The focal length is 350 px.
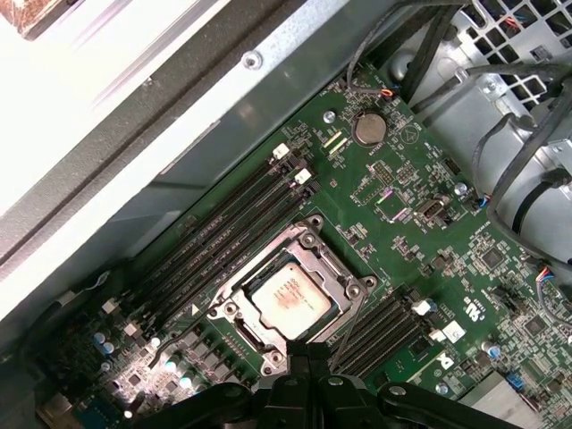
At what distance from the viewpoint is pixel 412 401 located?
0.092 meters

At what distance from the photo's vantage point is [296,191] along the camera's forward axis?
0.233 metres

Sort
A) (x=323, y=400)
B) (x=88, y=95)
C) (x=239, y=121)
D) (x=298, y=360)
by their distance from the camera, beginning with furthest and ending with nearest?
(x=88, y=95)
(x=239, y=121)
(x=298, y=360)
(x=323, y=400)

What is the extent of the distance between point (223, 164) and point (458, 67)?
179mm

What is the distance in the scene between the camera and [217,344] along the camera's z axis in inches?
9.68

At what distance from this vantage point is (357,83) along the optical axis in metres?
0.232

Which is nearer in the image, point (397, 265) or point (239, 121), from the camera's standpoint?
point (239, 121)

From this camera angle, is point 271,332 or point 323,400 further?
point 271,332

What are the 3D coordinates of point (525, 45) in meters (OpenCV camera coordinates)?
(0.141, -0.102, 0.205)

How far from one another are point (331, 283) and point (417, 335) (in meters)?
0.071

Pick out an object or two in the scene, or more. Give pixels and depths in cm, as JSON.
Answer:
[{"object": "cpu", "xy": [288, 301], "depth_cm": 23.6}, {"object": "board", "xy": [403, 224], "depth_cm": 24.1}, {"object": "case wall", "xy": [135, 135], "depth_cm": 8.8}]

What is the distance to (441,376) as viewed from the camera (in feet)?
0.818

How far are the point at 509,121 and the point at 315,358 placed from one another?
0.737ft

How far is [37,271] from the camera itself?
92 mm

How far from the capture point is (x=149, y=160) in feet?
0.292

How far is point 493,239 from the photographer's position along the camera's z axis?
9.51 inches

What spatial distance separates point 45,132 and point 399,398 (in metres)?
0.284

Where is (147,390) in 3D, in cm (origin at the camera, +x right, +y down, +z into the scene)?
(-9.8, 12.1, 24.8)
